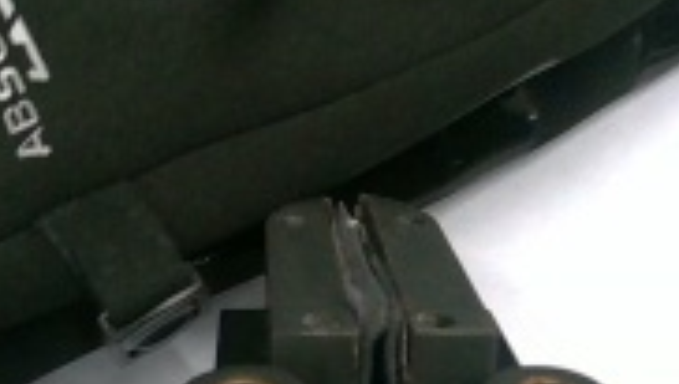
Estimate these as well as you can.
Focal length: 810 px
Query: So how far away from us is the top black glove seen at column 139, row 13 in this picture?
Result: 0.098m.
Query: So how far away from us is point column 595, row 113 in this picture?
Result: 0.143m.
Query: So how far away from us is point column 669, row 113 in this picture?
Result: 0.144m.
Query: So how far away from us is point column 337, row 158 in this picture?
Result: 0.095m.
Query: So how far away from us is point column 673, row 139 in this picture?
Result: 0.141m.
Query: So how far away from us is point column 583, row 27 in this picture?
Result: 0.107m.
